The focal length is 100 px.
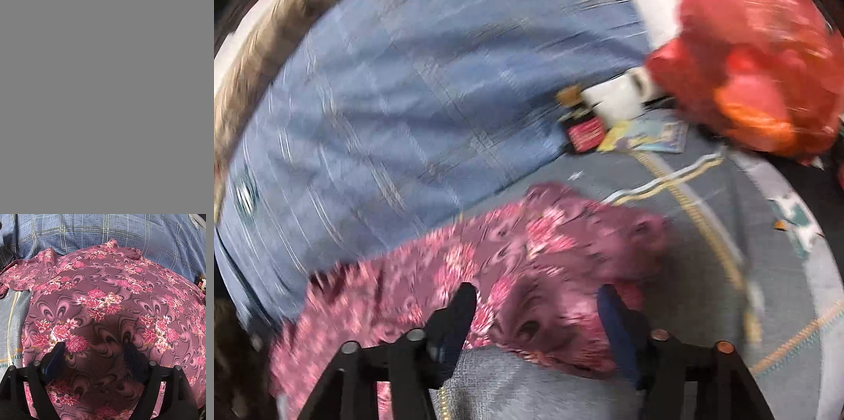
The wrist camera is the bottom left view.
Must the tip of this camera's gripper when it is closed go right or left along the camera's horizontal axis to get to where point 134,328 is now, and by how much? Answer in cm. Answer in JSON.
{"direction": "right", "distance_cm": 5.0}

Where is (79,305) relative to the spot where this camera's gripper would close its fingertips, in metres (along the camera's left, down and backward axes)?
(0.022, -0.052, 0.000)

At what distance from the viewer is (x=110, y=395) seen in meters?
0.081

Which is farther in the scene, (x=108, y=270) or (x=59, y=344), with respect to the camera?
(x=108, y=270)

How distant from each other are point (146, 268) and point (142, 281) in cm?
8.2

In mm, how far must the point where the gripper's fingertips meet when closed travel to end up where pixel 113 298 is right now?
69

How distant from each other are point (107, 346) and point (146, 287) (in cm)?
13.7

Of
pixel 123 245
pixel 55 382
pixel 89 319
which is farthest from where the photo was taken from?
pixel 123 245

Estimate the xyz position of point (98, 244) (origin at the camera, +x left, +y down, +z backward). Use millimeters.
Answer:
(10, -232, -252)

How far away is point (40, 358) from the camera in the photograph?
8.7cm

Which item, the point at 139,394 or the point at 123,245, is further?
the point at 123,245

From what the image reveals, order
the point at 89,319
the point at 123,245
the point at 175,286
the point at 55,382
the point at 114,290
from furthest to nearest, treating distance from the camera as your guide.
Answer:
the point at 123,245, the point at 175,286, the point at 114,290, the point at 89,319, the point at 55,382

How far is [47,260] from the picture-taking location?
0.190 meters

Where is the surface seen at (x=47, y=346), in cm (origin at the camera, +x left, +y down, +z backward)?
(6.4, 3.4, -9.7)

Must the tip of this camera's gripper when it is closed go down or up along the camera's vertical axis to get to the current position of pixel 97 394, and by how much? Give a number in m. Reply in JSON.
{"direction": "down", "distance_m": 0.046}

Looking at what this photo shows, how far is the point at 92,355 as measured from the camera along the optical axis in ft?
0.332

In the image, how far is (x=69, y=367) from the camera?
0.091 m

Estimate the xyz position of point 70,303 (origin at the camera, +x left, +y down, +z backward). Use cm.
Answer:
(4.4, -1.9, -13.0)

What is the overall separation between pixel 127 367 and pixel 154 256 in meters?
0.377

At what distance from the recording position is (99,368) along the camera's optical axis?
0.312 feet

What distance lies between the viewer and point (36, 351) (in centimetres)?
9.1

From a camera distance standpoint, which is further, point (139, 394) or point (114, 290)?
point (114, 290)

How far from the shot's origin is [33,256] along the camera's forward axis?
228 mm

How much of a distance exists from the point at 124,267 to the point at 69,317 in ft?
0.576

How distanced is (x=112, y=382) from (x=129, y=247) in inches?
14.15

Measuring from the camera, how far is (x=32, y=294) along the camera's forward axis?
0.133 meters

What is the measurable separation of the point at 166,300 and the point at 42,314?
0.212 meters
